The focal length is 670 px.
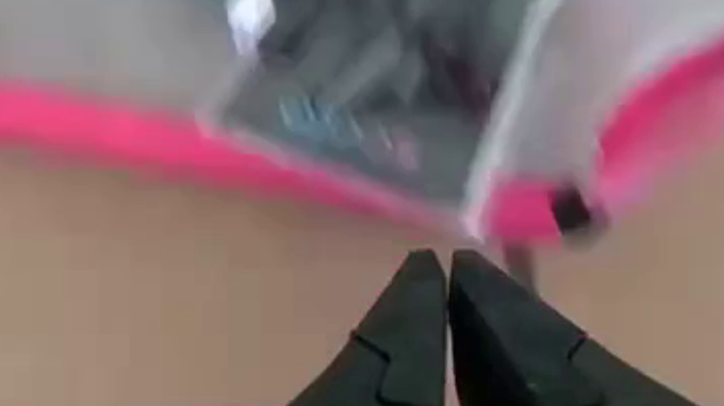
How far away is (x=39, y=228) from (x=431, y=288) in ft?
0.483

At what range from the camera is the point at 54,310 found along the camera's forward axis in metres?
0.190

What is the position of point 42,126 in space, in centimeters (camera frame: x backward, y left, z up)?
(-19.1, 9.0, 2.2)

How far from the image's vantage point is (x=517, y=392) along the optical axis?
71 mm

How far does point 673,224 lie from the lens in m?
0.197

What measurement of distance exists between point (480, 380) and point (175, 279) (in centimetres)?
12.6

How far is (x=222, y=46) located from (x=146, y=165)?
0.147ft

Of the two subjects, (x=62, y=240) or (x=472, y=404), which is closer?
(x=472, y=404)

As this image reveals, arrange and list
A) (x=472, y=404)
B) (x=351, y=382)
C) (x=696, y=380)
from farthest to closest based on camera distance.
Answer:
(x=696, y=380) > (x=472, y=404) > (x=351, y=382)

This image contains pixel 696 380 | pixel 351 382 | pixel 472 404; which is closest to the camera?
pixel 351 382

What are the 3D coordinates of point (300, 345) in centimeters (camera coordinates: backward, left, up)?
(-18.8, 1.7, -3.9)

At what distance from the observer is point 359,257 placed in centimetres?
19.4

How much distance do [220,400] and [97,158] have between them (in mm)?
80

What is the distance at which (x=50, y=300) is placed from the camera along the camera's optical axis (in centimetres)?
19.1

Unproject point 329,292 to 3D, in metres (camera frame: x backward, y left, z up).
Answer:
(-0.191, 0.009, -0.025)

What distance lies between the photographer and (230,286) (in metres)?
0.192

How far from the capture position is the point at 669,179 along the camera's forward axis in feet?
0.660

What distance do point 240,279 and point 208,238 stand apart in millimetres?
16

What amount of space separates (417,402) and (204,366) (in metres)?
0.136

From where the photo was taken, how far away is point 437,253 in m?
0.194

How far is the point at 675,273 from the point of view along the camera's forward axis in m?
0.193

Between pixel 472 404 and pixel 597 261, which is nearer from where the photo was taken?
pixel 472 404

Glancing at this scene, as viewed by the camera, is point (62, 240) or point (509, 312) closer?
point (509, 312)
